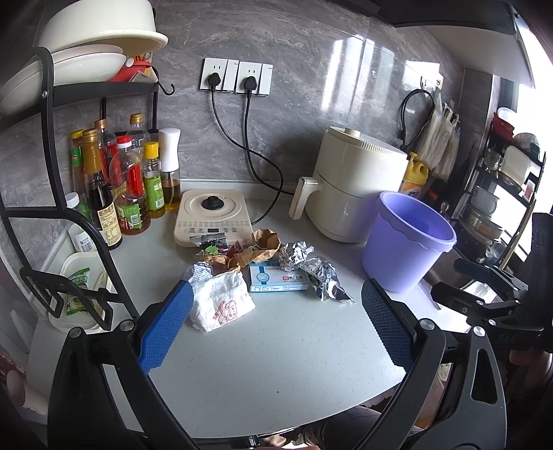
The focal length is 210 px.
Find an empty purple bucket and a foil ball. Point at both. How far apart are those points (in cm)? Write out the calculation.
Empty purple bucket: pixel (408, 249), depth ≈ 32.7 cm
Foil ball: pixel (294, 254), depth ≈ 36.9 cm
Offset across the image ≈ 20.6 cm
Depth offset = 36.9 - 32.7 = 4.2 cm
Total distance = √(offset across the image² + depth offset²) = √(20.6² + 4.2²) = 21.0 cm
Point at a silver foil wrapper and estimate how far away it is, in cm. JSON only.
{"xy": [325, 282], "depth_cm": 34.6}
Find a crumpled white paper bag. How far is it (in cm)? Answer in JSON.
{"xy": [221, 305], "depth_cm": 29.5}
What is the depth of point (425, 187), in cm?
76.3
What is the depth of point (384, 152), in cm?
39.7
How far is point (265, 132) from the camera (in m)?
0.55
